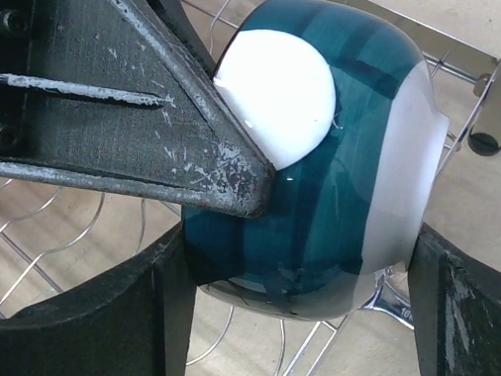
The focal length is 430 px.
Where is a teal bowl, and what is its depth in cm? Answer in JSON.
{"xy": [323, 79], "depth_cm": 10.9}
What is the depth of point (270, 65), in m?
0.110
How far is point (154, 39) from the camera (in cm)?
10.2
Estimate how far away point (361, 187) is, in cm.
10.9
